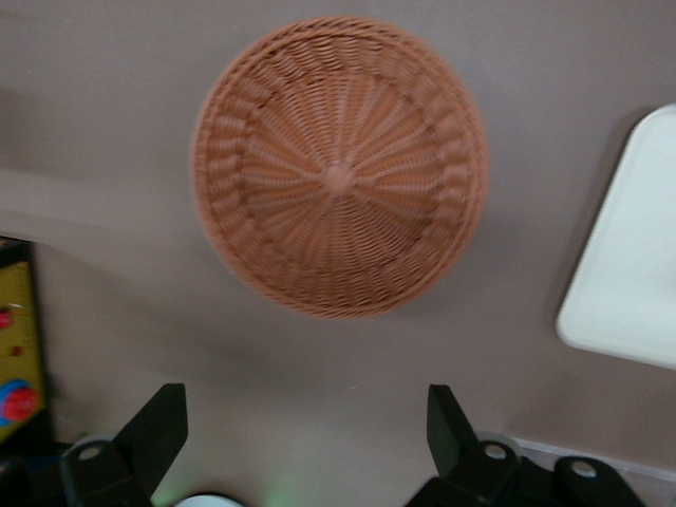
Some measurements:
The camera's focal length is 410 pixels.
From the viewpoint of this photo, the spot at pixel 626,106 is 39.9 cm away.
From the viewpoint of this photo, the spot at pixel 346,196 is 45.3 cm away.
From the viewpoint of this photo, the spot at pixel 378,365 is 52.3 cm away.
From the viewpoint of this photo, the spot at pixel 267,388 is 55.5 cm away.
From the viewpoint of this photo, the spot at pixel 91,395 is 59.8 cm away.
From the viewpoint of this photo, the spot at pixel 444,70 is 36.2 cm away.
